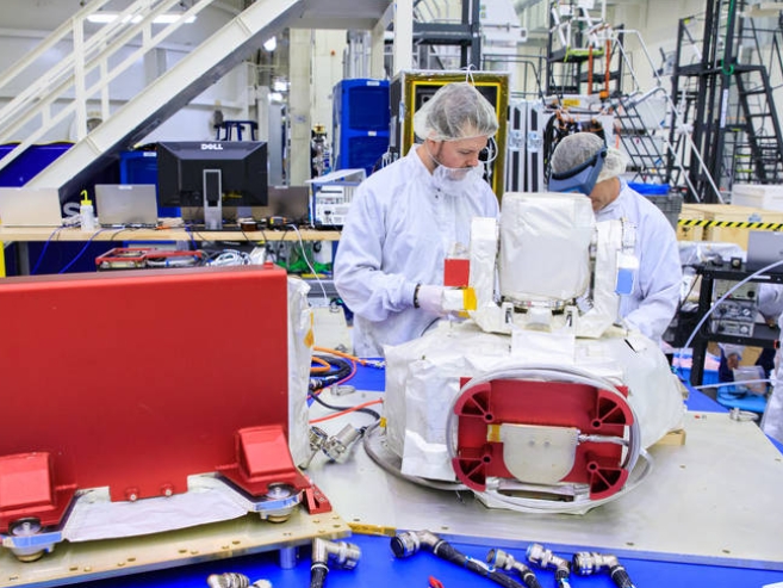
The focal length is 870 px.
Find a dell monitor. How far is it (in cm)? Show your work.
Location: (211, 175)
Edges: (157, 174), (266, 177)
Span in pixels = √((266 − 157)² + (177 − 174)²) = 109 px
True span ≈ 53.9 cm
Distance from the camera = focal length × true span / span in pixels = 870 × 53.9 / 109 = 430.2 cm
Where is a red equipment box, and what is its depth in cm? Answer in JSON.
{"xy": [135, 382], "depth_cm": 148.9}
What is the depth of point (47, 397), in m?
1.46
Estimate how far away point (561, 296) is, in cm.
167.2
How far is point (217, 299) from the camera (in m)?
1.50
